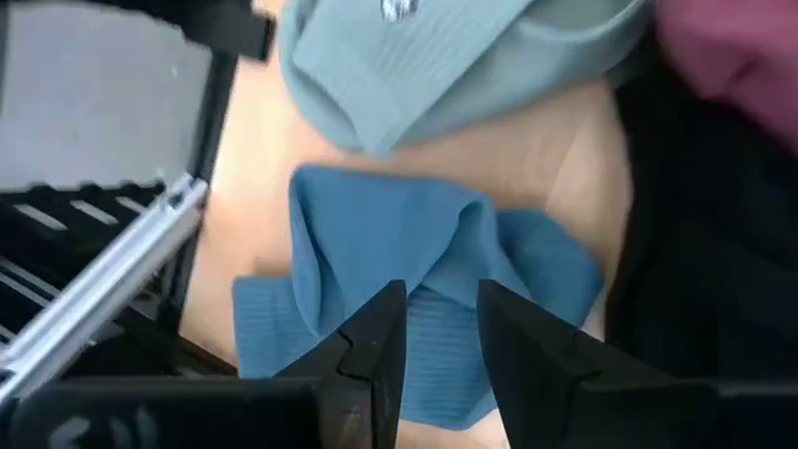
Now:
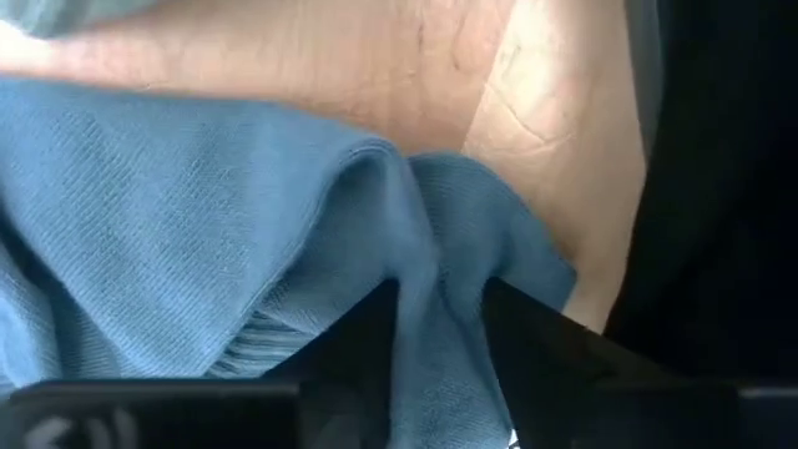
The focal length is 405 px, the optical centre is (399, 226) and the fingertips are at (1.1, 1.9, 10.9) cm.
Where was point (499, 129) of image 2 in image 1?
[562, 202]
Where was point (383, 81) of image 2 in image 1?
[503, 176]
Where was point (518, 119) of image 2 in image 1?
[572, 198]
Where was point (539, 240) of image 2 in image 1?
[582, 260]
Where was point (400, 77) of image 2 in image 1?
[512, 175]
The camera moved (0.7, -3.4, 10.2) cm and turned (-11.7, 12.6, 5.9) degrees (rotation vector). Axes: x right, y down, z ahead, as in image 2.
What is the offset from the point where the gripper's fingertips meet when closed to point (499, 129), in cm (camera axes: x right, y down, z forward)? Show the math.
In image 1: (562, 202)
Lens distortion: small
Corrected for the turn = (562, 202) rotated by (11.7, -12.6, -5.9) degrees = (462, 109)
Disparity in x = 462 - 499 = -37 px
Pixels from centre = 462 - 399 = 63 px
Depth = (focal length * move right - pixels from centre * move ahead) / disparity = (405 * 0.7 - 63 * 10.2) / (-37) = (283.5 - 642.6) / (-37) = -359.1 / (-37) = 9.7 cm
Right of the camera = (x - centre x) * depth / focal length = (499 - 399) * 9.7 / 405 = 2.4 cm
Down from the camera = (y - centre y) * depth / focal length = (129 - 226) * 9.7 / 405 = -2.3 cm
Offset = (right, down, depth) - fingertips = (2.4, -2.3, 9.7) - (1.1, 1.9, 10.9) = (1.3, -4.2, -1.2) cm
Between the fingers? no
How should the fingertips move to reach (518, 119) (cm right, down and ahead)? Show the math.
In image 1: (572, 198)
Lens distortion: small
Corrected for the turn = (572, 198) rotated by (11.7, -12.6, -5.9) degrees = (471, 104)
Disparity in x = 471 - 518 = -47 px
Pixels from centre = 471 - 399 = 72 px
Depth = (focal length * move right - pixels from centre * move ahead) / disparity = (405 * 0.7 - 72 * 10.2) / (-47) = (283.5 - 734.4) / (-47) = -450.9 / (-47) = 9.6 cm
Right of the camera = (x - centre x) * depth / focal length = (518 - 399) * 9.6 / 405 = 2.8 cm
Down from the camera = (y - centre y) * depth / focal length = (119 - 226) * 9.6 / 405 = -2.5 cm
Offset = (right, down, depth) - fingertips = (2.8, -2.5, 9.6) - (1.1, 1.9, 10.9) = (1.7, -4.4, -1.3) cm
Between the fingers? no
